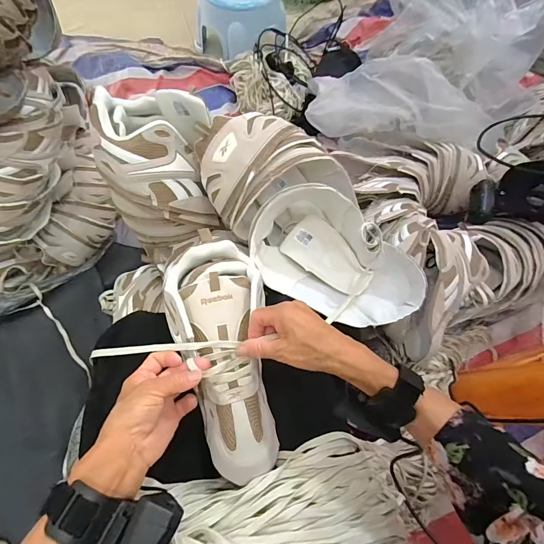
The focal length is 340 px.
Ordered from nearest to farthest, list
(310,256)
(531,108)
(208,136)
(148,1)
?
(208,136)
(310,256)
(531,108)
(148,1)

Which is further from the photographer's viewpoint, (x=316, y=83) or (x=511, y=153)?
(x=316, y=83)

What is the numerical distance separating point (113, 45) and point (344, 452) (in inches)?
51.76

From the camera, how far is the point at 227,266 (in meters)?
0.443

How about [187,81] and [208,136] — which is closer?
[208,136]

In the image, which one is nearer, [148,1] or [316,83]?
[316,83]

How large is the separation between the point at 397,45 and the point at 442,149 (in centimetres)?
33.2

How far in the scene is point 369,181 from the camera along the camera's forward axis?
0.770 meters

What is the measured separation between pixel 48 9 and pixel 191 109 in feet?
1.317

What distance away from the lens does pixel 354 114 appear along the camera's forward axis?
798 millimetres

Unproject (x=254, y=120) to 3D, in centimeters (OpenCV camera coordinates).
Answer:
(-2.5, -21.1, 47.4)

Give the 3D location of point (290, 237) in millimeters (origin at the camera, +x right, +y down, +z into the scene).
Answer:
(29, -55, 533)

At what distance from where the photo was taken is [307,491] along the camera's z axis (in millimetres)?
354

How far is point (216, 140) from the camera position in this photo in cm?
47.0

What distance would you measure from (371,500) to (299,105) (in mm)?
941

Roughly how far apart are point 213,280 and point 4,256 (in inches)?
20.69

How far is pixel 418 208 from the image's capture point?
0.712 meters

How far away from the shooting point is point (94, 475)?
269 mm

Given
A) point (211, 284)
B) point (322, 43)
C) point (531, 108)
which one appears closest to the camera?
point (211, 284)

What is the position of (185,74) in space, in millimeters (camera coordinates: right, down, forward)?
(-267, -611, 1054)

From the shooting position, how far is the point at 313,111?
2.705 feet

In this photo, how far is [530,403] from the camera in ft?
1.609

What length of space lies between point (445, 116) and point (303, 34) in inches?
23.76
